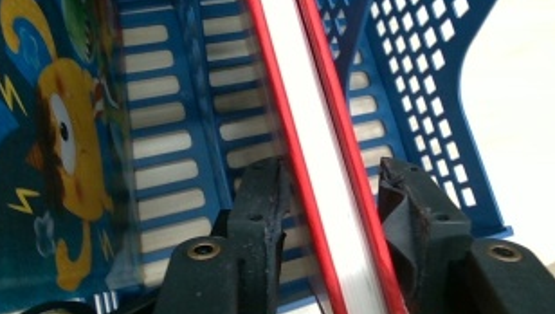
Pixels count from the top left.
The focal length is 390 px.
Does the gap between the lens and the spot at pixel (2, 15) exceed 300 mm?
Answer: No
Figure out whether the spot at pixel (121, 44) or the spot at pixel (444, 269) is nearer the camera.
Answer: That's the spot at pixel (444, 269).
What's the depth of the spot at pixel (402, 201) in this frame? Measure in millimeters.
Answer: 90 mm or so.
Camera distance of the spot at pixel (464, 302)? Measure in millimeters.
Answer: That's 72 mm.
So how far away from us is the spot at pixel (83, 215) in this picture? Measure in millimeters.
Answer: Approximately 187 mm.
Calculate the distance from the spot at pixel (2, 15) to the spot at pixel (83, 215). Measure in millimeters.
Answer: It's about 89 mm.
